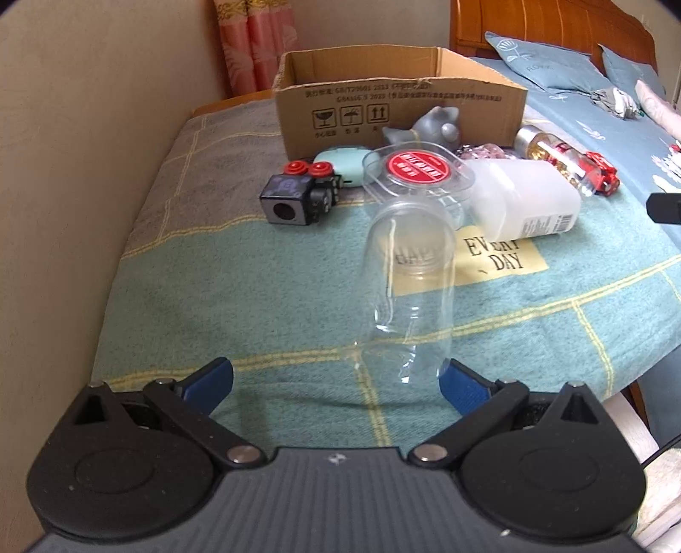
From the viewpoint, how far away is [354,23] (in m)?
1.034

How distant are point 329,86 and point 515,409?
0.848ft

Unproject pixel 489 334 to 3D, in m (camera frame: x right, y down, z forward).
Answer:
(0.087, 0.028, 0.166)

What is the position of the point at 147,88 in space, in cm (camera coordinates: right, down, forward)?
(-24.1, -25.3, 29.2)

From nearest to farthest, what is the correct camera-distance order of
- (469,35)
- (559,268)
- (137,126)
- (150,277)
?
(559,268), (150,277), (137,126), (469,35)

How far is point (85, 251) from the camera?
19.0 cm

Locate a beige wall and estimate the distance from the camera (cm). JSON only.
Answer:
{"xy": [85, 169], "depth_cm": 18.9}

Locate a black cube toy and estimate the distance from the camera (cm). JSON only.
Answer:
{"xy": [298, 195], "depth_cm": 21.5}

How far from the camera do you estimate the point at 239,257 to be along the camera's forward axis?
0.219 meters

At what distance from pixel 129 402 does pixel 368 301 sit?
0.138 meters

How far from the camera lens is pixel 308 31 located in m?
1.042

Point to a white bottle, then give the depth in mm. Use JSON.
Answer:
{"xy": [524, 199], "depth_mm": 180}

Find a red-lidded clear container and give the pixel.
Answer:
(417, 169)

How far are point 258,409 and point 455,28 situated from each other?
1528 mm

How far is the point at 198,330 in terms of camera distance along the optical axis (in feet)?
0.602

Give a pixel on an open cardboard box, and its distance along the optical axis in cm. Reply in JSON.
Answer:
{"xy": [400, 106], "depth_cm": 24.7}

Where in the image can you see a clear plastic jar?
(409, 289)

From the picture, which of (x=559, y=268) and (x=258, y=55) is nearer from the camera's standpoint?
(x=559, y=268)

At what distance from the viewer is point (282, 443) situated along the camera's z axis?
13.8cm

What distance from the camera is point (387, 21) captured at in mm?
1034

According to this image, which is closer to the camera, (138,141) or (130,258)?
(130,258)

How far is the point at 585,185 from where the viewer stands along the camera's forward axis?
22.1 centimetres

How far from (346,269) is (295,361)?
0.231ft
